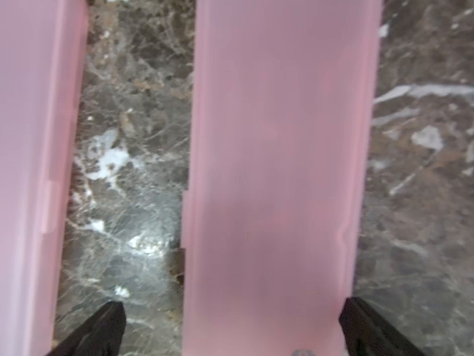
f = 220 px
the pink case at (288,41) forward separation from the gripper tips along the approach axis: 63 millimetres.
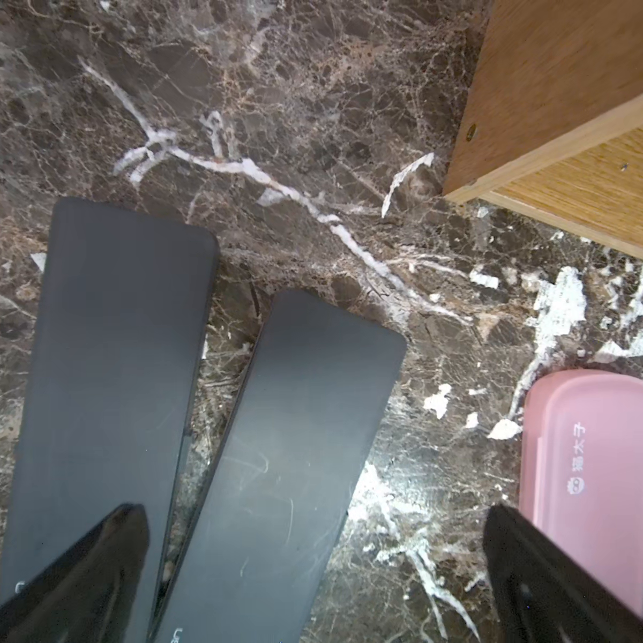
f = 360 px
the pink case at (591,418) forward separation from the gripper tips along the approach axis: 93 millimetres.
